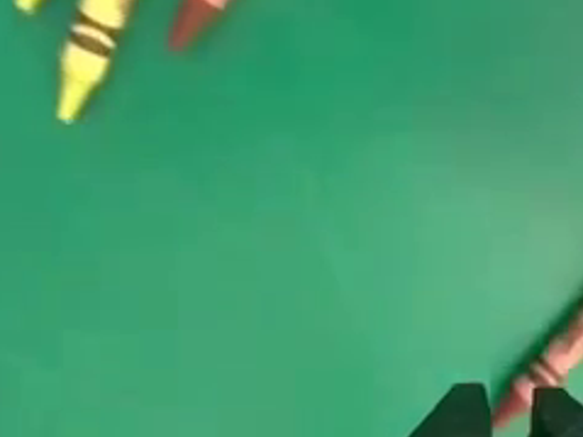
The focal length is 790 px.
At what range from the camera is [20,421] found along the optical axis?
0.211 m

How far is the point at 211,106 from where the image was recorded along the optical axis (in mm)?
182

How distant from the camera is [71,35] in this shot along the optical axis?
0.173 m

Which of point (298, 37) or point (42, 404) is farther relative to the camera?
point (42, 404)

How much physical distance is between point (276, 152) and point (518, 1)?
63mm

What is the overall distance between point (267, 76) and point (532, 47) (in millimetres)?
59

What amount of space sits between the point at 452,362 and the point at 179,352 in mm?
68

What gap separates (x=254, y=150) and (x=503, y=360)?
0.081 m

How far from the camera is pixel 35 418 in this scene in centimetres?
21.0

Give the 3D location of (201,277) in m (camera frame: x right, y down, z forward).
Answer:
(-0.020, 0.014, 0.195)

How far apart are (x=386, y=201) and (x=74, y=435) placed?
0.329 feet

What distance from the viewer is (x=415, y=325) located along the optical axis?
19.6 cm

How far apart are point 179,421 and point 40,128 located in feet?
0.256

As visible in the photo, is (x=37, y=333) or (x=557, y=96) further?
(x=37, y=333)

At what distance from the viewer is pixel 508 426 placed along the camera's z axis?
0.203 m

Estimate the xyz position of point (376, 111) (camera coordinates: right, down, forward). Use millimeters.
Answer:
(20, -24, 180)

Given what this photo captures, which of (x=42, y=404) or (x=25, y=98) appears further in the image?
(x=42, y=404)

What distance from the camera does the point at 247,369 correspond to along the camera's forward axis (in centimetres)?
20.2

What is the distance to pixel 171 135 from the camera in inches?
7.28

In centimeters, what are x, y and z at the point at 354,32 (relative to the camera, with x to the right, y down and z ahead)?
(1.4, -4.0, 17.5)

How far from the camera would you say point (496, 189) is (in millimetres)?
183
